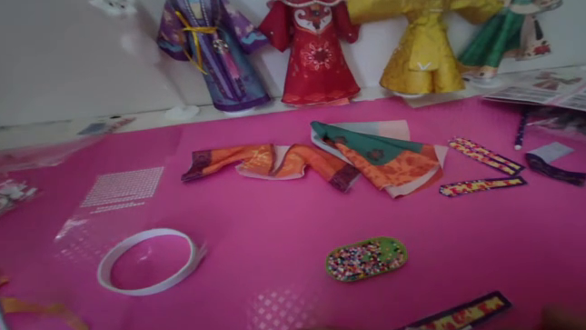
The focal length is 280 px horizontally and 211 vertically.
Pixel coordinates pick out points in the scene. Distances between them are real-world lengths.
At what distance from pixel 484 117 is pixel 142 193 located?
520 millimetres

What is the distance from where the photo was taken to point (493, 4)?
38.0 centimetres

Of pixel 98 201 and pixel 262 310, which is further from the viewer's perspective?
pixel 98 201

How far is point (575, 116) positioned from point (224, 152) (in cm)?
51.0

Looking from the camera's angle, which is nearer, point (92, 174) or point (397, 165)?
point (397, 165)

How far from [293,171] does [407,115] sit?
244mm

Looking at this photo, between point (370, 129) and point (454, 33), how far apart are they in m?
0.318

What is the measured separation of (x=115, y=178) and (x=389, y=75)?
465 millimetres

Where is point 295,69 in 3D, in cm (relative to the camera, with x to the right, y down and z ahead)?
(0.6, -21.0, 46.6)

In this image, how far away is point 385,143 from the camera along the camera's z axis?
0.377 metres

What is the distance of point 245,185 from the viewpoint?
0.379m

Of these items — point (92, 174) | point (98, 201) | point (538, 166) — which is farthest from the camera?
point (92, 174)

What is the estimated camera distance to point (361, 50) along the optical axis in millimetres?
492

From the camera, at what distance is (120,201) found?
1.271ft

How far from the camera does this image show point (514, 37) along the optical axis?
418 mm

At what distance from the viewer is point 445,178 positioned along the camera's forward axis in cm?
32.9

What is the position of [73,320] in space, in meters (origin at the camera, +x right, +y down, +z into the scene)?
(-0.178, 0.169, 0.275)

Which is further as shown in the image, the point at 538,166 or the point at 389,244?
the point at 538,166

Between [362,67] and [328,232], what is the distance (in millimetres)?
413

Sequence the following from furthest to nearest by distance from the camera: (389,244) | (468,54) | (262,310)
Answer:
(468,54)
(389,244)
(262,310)

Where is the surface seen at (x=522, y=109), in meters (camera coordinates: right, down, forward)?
(0.389, -0.124, 0.421)

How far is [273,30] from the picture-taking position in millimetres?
412

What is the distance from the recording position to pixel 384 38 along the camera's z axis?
0.471 meters
